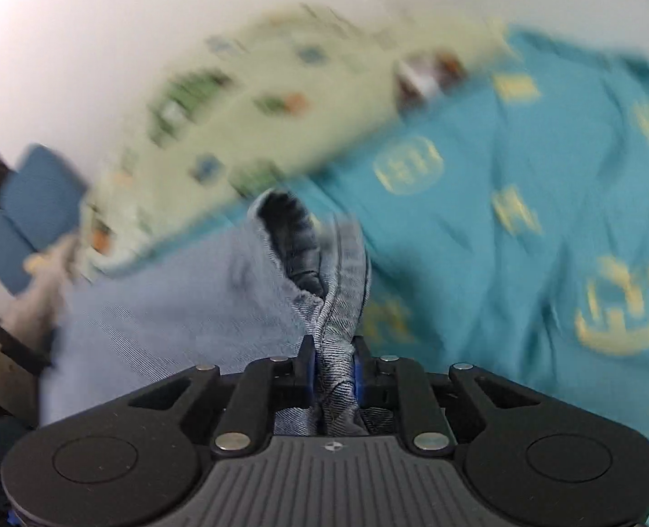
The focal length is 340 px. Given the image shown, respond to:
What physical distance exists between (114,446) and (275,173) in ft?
1.35

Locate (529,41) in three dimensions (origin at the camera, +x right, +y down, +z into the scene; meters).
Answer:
(0.349, -0.384, 0.409)

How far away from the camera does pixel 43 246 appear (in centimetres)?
96.4

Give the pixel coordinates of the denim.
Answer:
[162, 306]

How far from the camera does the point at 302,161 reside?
422mm

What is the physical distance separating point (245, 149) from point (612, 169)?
0.44m

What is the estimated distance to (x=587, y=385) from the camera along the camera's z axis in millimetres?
122

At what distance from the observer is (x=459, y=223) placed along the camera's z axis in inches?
9.43

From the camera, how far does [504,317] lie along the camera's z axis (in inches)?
6.66

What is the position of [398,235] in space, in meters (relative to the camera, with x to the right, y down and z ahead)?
(0.063, -0.024, 0.285)

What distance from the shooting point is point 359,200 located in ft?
1.15

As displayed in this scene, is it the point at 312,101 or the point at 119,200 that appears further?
the point at 119,200

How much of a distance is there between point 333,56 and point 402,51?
164 mm

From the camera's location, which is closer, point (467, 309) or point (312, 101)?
point (467, 309)

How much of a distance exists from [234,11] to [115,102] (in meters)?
0.49

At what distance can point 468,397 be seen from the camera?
0.07 meters

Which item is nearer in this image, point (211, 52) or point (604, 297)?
point (604, 297)

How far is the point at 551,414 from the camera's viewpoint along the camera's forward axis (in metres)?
0.06

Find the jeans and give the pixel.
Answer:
(334, 283)
